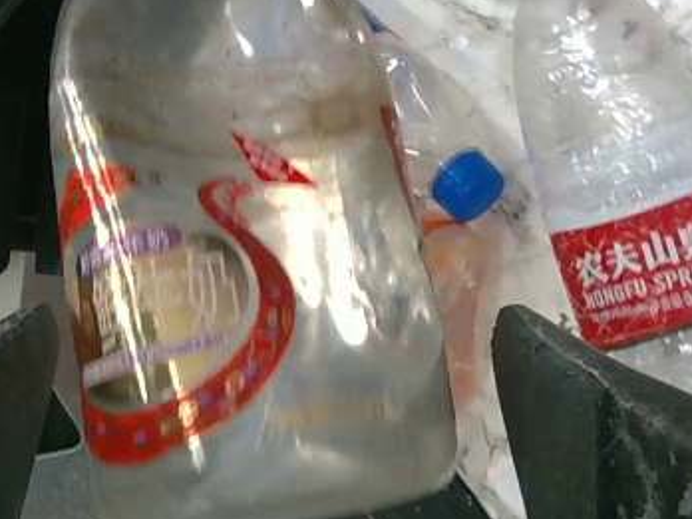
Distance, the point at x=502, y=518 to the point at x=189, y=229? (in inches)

The distance from the point at x=502, y=518 to the point at x=189, y=229 is 12.4 in.

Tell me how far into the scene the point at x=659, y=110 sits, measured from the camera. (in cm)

From the viewpoint of this photo, the point at x=659, y=110 is 30.1 cm away.

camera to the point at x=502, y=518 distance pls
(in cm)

From the lens, the point at x=502, y=518 is about 38.3 cm away.

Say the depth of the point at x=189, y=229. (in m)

Looking through the camera, the point at x=189, y=229 is about 0.112 m away.

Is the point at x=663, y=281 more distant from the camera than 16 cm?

yes

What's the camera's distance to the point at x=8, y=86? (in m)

The range from the camera to the point at x=8, y=86 is 0.179 m.

